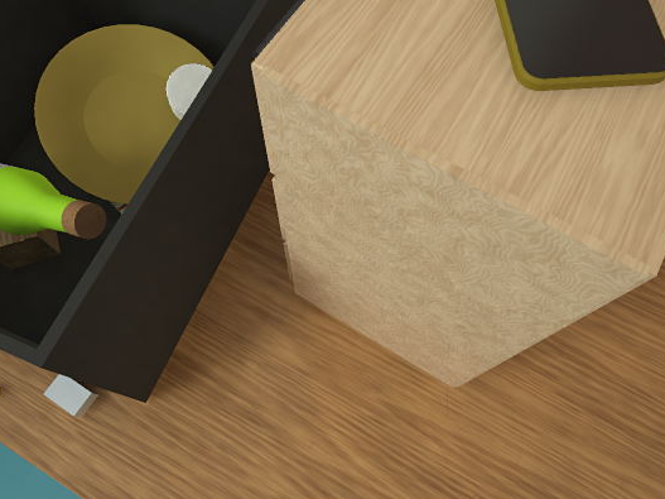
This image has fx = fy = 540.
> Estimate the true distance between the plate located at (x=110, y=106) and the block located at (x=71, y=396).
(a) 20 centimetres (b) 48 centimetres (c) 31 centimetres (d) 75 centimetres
(c)
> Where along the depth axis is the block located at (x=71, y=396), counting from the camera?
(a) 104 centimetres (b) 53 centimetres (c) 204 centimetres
(b)
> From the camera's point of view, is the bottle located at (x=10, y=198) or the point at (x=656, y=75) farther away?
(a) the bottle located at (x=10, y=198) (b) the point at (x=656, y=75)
(a)
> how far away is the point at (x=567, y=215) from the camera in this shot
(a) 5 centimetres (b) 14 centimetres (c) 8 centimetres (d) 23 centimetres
(d)
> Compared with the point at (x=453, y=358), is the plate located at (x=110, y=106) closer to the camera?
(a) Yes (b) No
(b)
